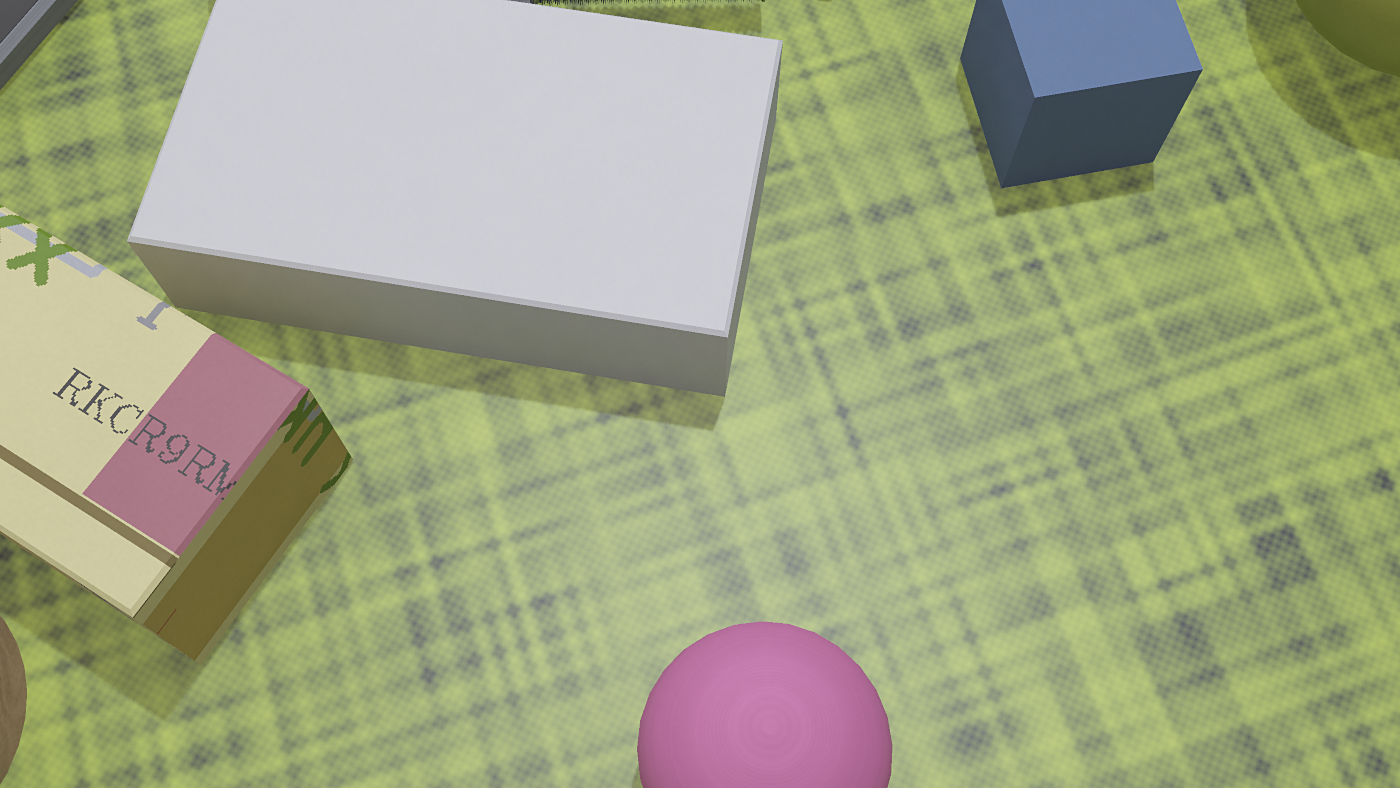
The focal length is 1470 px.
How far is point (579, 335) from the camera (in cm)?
26.8
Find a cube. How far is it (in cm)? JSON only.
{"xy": [1076, 83], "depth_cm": 27.3}
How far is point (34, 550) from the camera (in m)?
0.23
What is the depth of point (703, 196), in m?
0.27
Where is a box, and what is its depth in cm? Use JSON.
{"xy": [470, 181], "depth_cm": 26.9}
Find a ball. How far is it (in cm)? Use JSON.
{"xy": [764, 715], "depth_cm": 21.9}
